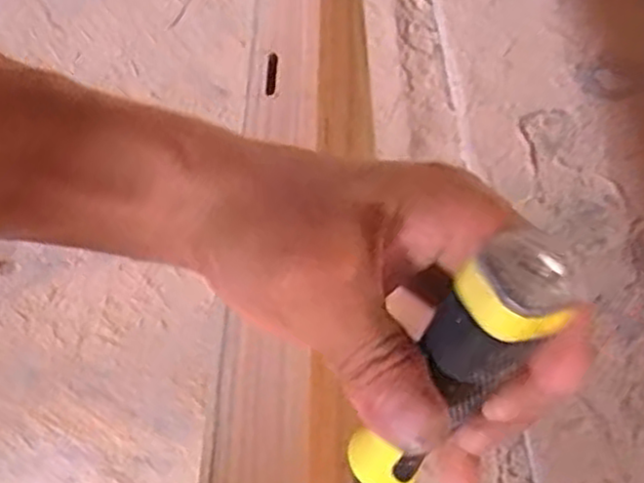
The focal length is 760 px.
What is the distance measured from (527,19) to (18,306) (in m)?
1.011

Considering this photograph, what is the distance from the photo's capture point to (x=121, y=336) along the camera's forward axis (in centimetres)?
106.0

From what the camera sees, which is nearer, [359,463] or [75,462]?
[359,463]

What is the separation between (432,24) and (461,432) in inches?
50.75

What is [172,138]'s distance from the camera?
254 millimetres

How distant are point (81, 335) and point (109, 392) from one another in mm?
102

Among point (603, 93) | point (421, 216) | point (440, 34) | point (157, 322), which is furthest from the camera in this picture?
point (440, 34)

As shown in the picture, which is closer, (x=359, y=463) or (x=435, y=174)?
(x=435, y=174)

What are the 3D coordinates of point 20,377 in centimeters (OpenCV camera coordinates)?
(-41.7, 18.7, 101.8)

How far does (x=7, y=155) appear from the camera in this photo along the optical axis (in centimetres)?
26.7

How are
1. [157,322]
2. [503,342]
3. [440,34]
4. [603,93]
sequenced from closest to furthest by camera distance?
[503,342], [157,322], [603,93], [440,34]

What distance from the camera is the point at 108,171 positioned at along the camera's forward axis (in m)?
0.258

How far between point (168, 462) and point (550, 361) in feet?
2.687

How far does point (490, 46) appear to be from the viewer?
4.327 feet

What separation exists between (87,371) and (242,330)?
59.5cm

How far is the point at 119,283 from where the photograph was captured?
110.0 cm

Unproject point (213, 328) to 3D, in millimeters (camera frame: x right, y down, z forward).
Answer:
(-154, 123, 1060)

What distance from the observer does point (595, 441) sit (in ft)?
2.941

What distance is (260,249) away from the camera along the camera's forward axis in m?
0.219

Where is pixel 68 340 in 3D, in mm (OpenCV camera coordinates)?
(-359, 140, 1051)

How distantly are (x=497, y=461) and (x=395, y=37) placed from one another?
80.9 cm

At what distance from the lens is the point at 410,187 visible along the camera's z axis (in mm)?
231
